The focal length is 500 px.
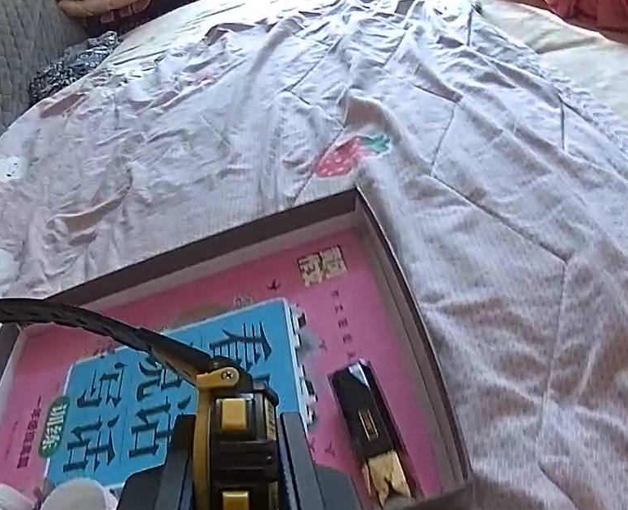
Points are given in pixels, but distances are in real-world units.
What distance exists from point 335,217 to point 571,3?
0.564 metres

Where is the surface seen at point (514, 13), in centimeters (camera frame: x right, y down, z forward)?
(31.9, -37.3, 66.9)

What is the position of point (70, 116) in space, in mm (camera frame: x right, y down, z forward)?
(-443, -269, 835)

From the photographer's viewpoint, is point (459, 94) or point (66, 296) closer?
point (66, 296)

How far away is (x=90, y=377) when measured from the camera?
0.318m

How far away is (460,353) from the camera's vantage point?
0.248 m

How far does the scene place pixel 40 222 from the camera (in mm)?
542

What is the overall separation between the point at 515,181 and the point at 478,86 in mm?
184

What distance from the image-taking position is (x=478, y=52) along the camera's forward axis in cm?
55.3

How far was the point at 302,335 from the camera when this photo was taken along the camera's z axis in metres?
0.296

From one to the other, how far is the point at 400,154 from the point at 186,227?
7.89 inches

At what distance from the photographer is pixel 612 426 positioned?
19.9 cm

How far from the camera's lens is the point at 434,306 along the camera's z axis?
0.934 feet

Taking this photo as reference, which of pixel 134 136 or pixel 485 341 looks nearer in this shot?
pixel 485 341

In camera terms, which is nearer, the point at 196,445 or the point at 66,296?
the point at 196,445

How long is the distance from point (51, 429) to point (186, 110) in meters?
0.497

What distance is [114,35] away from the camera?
59.38 inches
